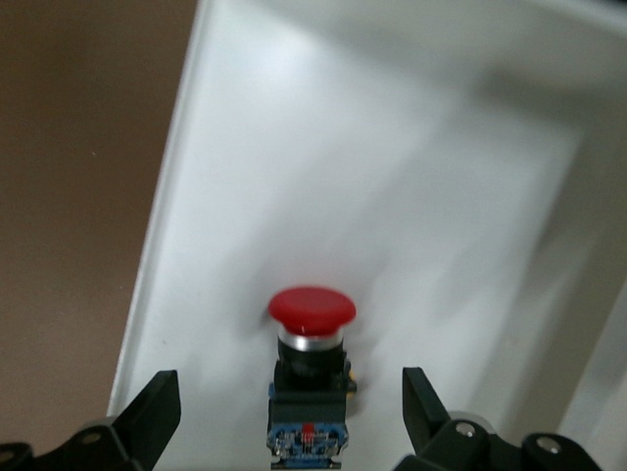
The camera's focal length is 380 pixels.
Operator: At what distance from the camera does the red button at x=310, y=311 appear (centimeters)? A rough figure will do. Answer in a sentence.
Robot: Seen from the camera, the red button at x=310, y=311 lies at a depth of 22cm.
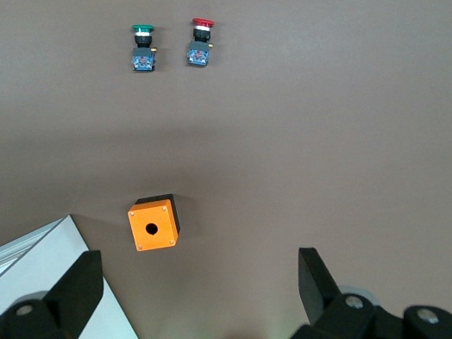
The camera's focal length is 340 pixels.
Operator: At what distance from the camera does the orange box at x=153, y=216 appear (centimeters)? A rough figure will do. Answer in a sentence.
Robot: Seen from the camera, the orange box at x=153, y=216 lies at a depth of 59cm.
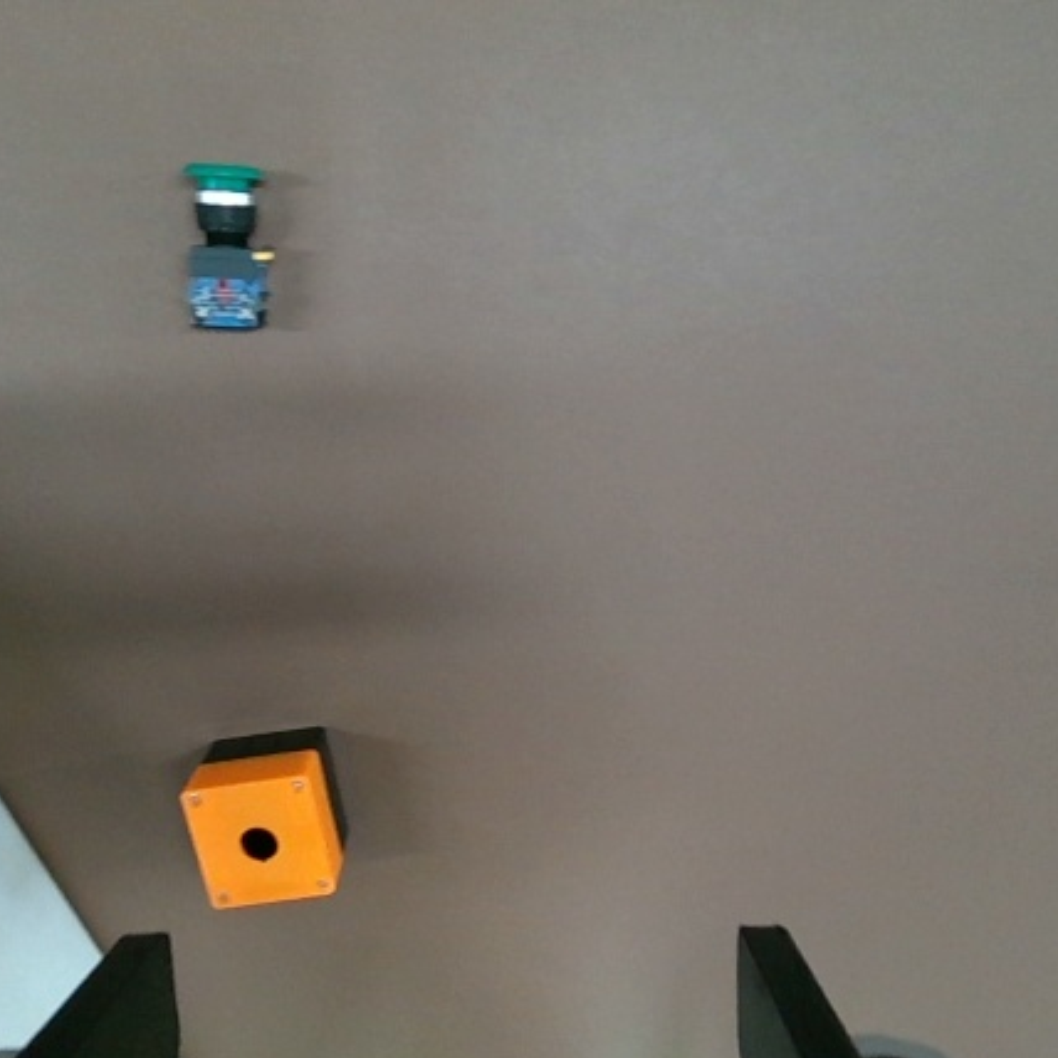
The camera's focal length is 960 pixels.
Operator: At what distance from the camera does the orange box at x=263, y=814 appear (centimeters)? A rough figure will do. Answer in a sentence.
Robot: Seen from the camera, the orange box at x=263, y=814 lies at a depth of 53cm.
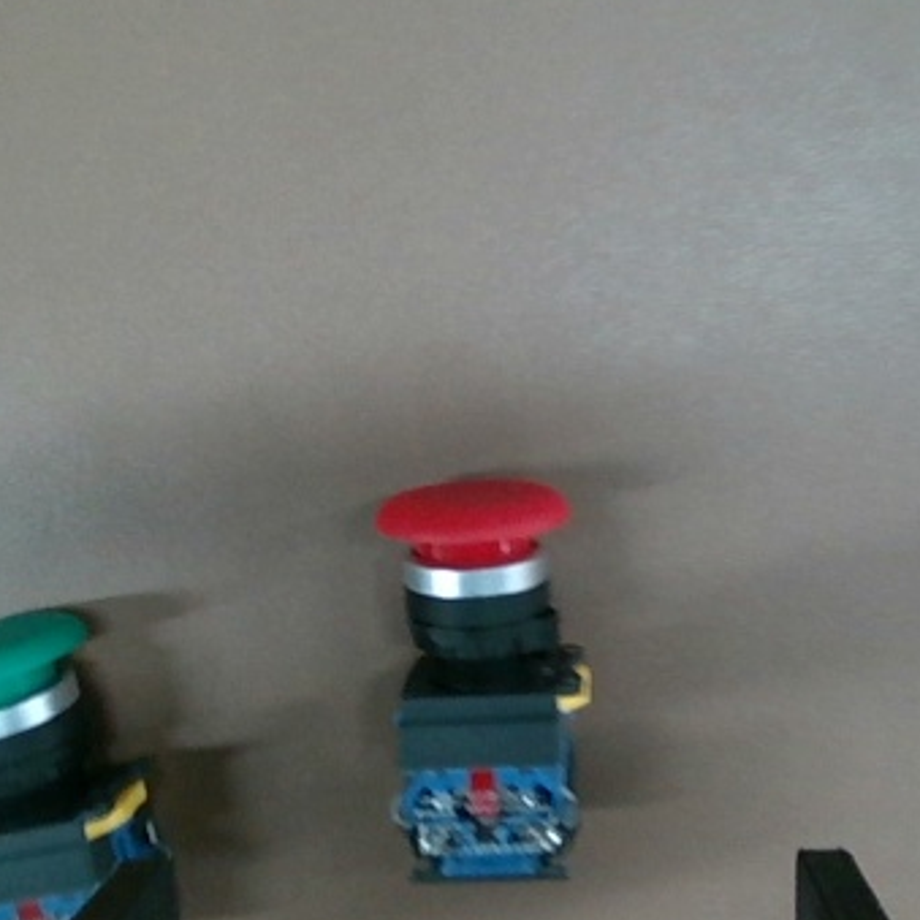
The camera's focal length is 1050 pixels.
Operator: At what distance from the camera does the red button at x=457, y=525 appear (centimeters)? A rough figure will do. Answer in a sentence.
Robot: Seen from the camera, the red button at x=457, y=525 lies at a depth of 20cm.
